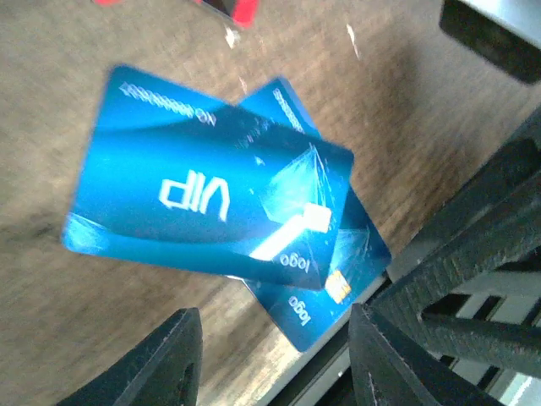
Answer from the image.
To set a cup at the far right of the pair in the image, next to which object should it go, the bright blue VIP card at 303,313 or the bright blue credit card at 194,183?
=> the bright blue VIP card
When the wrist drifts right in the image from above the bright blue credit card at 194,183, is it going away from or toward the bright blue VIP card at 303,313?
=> toward
